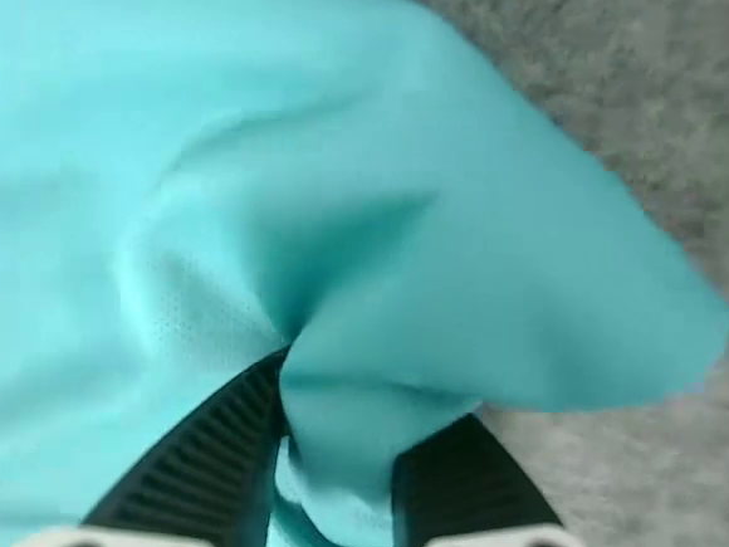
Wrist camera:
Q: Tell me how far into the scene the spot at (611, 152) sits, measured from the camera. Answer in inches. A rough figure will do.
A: 5 in, roughly.
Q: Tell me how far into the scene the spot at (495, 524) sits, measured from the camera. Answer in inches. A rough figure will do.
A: 3 in, roughly.
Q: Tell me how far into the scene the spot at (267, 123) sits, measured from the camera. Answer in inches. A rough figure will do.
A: 5 in, roughly.
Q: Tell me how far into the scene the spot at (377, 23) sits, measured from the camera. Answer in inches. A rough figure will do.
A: 4 in, roughly.
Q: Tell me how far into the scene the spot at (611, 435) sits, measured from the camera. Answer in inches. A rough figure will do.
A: 6 in, roughly.
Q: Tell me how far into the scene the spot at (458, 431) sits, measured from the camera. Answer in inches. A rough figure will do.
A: 4 in, roughly.
